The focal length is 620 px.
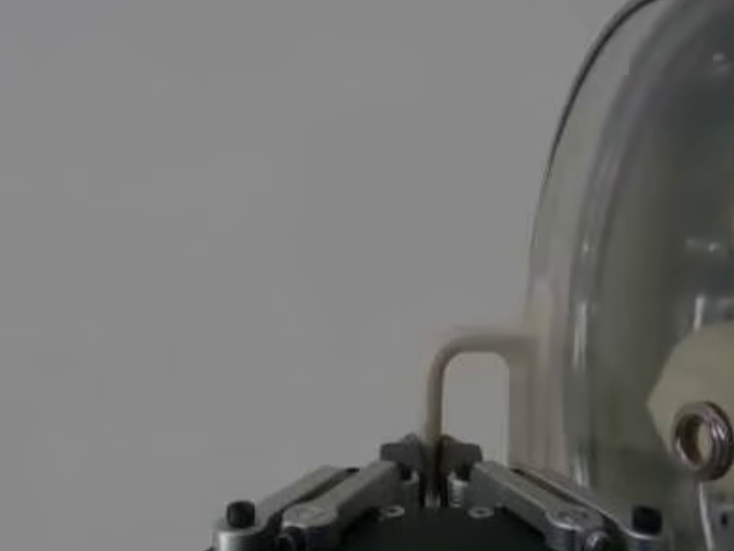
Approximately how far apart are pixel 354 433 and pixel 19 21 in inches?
17.40

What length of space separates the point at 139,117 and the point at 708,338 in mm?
458

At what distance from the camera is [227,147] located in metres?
0.525

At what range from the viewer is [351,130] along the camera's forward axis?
0.523m

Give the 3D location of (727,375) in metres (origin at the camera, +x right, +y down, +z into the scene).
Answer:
(0.157, 0.043, 0.258)

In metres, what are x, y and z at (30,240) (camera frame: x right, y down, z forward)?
(-0.281, -0.028, 0.526)

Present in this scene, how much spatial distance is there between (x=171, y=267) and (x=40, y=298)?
11.3cm

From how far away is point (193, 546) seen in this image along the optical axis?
20.15 inches

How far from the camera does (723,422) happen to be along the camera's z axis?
256mm

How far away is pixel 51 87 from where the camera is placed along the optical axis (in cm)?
52.8

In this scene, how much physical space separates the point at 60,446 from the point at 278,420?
0.601 feet

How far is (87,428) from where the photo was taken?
1.704 ft

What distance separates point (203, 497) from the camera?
515mm

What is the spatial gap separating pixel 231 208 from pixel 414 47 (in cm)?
20.4

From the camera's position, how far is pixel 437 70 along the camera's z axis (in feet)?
1.715

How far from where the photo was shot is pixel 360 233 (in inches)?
20.55

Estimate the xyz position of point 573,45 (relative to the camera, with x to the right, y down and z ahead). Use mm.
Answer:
(176, -194, 522)

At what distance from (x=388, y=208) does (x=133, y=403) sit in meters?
0.269
